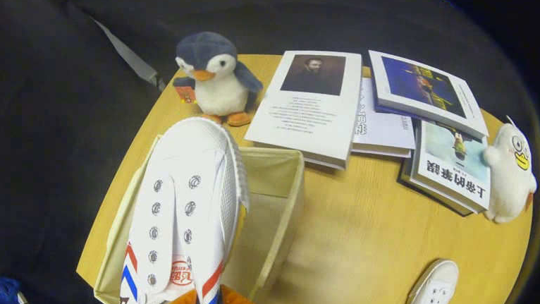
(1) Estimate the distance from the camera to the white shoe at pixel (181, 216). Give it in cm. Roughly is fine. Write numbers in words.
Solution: twelve centimetres
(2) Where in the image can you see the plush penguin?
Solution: (216, 80)
